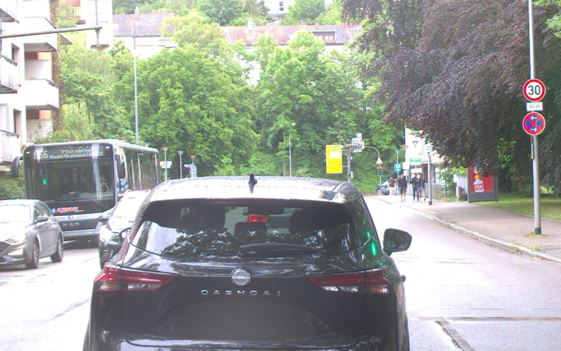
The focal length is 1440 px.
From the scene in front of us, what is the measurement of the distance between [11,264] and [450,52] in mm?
31572

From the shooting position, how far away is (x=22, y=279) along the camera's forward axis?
25784 mm

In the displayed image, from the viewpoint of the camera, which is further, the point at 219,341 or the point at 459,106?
the point at 459,106

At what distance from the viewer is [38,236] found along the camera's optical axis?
96.8ft

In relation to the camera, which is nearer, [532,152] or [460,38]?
[460,38]

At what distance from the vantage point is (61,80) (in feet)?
214

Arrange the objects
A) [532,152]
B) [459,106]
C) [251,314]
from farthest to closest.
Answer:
1. [532,152]
2. [459,106]
3. [251,314]

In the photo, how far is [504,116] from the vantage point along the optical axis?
60806 millimetres

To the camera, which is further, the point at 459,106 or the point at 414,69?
the point at 414,69

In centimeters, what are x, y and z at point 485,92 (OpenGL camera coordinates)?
(713, 287, -4998)

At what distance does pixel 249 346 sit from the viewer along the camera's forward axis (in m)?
7.37

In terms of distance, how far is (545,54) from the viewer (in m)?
44.2

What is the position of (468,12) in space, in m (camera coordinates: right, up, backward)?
(7.44, 6.41, -56.85)

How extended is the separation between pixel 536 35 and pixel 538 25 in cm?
41

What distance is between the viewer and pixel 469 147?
62.0 meters

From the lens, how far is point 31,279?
84.4 ft

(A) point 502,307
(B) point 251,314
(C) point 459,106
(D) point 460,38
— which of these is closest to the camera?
(B) point 251,314

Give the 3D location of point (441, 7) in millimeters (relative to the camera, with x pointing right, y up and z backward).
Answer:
(6284, 6514, -56237)

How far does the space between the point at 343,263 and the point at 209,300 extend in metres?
0.72

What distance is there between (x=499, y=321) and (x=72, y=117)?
194 feet

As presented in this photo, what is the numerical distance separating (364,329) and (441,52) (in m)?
50.9

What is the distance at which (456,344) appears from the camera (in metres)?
14.3

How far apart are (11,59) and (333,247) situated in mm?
46054
